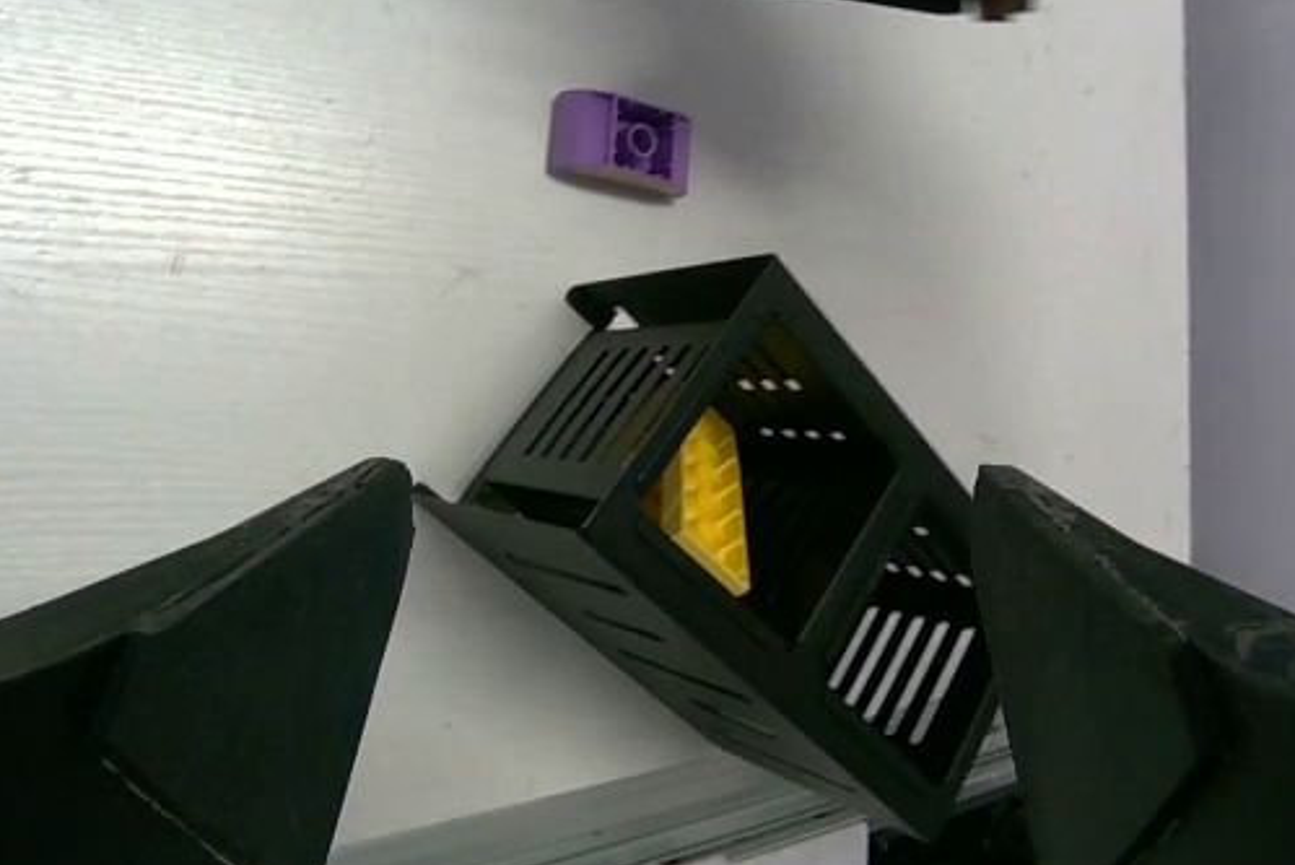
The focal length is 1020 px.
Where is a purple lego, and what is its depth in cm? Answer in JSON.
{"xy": [624, 141], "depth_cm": 41.4}
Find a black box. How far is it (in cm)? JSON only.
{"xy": [564, 455], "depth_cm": 34.0}
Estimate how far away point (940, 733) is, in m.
0.373
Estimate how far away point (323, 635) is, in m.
0.119
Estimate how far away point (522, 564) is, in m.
0.363
